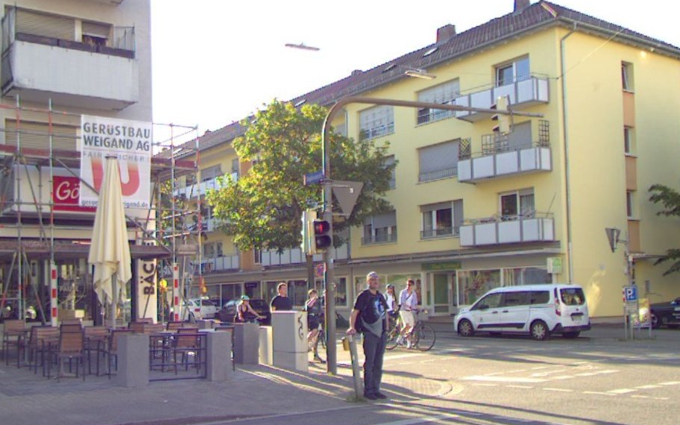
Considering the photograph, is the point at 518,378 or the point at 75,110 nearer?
the point at 518,378

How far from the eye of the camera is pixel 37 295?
17.6m

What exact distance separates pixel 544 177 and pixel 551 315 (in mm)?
8562

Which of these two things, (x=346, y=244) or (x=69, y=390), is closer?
(x=69, y=390)

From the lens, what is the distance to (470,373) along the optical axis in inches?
558

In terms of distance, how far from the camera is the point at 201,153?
55615 millimetres

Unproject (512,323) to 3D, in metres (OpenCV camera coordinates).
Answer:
(5.78, 3.73, 26.51)

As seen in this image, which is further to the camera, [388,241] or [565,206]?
[388,241]

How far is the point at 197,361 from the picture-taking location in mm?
12502

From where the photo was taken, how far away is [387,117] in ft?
132

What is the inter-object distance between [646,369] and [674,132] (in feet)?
90.0

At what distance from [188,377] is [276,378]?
1526 mm

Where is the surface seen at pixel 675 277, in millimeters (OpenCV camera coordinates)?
(15326, 3055, 37548)

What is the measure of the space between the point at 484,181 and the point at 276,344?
2166 centimetres

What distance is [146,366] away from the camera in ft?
43.8

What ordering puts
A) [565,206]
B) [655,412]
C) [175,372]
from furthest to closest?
[565,206], [175,372], [655,412]

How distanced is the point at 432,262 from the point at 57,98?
22.7m

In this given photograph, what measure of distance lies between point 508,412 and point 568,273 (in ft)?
79.3

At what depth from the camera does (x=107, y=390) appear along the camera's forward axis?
33.5 feet

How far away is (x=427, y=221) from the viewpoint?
123ft

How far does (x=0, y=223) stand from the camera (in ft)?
55.6

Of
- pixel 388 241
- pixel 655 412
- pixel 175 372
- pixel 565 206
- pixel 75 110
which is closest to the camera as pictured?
pixel 655 412

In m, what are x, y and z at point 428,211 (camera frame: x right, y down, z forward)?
(4.14, -0.02, 37.50)
